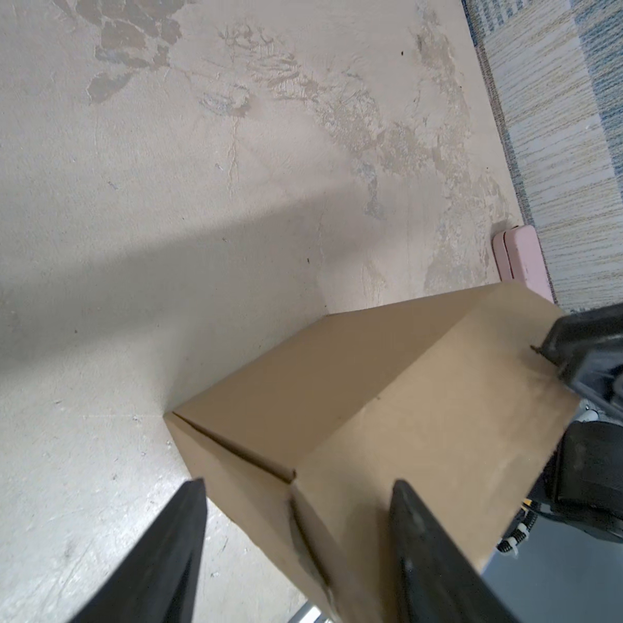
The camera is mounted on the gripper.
Q: Forward gap along the gripper's axis between gripper tips and the box near (415, 390)? A rough figure will do. Reply in plain English.
A: Counting only the direction the gripper points, the box near (415, 390) is ahead of the jaw tips by 4 cm.
Q: do i go right to grab the box near (415, 390)?
A: yes
